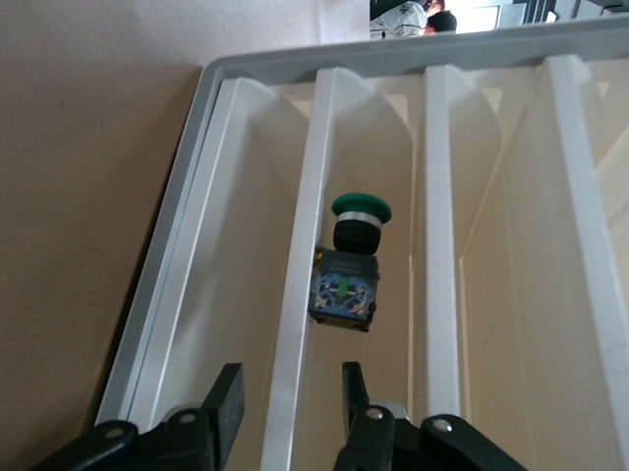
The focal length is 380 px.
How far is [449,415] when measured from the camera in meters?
0.110

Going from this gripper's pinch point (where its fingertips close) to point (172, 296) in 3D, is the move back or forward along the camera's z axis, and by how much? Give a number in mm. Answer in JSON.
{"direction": "forward", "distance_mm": 32}

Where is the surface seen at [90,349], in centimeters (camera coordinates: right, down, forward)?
(-10.3, 5.0, 17.2)

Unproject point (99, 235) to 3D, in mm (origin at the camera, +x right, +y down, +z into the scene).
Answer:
(-101, -2, 175)

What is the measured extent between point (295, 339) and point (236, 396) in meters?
0.037

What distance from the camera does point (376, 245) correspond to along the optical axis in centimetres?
22.3

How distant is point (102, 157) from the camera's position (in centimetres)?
17.4

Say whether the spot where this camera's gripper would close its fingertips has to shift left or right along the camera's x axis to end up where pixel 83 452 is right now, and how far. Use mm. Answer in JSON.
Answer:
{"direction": "left", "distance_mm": 51}

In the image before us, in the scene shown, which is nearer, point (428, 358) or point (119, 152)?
point (428, 358)

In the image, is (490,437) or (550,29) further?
(490,437)

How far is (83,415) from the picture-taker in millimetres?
169

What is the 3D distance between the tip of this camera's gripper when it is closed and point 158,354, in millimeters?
70

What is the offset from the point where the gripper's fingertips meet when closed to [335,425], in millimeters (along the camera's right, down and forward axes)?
(23, 64, 93)

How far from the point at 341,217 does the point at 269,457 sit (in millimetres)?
130

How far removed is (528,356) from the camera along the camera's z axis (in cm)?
22.9

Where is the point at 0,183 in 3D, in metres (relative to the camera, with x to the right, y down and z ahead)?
(-0.110, -0.019, 0.131)

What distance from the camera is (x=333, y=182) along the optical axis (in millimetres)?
254

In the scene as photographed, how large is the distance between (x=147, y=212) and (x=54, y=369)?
0.288 ft

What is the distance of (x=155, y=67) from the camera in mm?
208

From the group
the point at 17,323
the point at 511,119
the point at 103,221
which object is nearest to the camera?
the point at 17,323

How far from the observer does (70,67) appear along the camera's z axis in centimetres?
15.5

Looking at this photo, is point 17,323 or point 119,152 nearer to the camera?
point 17,323

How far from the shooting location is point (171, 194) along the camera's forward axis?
8.52 inches

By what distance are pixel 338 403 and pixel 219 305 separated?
0.337 ft

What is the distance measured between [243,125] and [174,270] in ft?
0.387

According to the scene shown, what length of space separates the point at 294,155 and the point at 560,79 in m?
0.190

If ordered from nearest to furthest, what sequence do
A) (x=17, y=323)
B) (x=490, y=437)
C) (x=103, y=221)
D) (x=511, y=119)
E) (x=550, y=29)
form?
(x=17, y=323)
(x=103, y=221)
(x=550, y=29)
(x=511, y=119)
(x=490, y=437)
